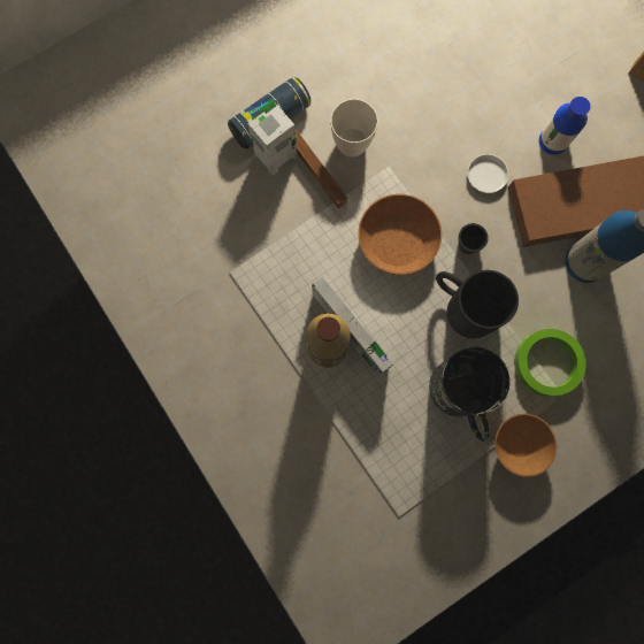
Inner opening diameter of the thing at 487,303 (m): 0.079
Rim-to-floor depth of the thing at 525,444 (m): 0.033
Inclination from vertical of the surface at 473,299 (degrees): 90
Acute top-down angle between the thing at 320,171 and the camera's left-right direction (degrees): 55
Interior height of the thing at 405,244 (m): 0.034
